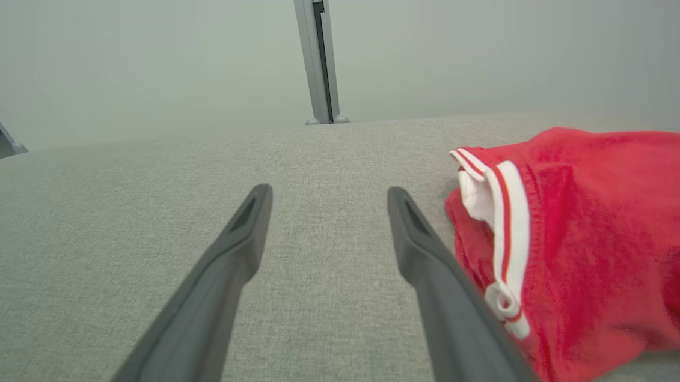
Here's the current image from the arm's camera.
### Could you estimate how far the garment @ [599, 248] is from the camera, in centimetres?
13.2 centimetres

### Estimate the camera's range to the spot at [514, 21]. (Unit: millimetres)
554 millimetres

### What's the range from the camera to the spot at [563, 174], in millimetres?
154 millimetres

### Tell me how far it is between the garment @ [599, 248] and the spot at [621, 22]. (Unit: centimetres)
67.4 centimetres

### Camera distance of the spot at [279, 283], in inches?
7.9 inches

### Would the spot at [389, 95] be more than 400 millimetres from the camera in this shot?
yes

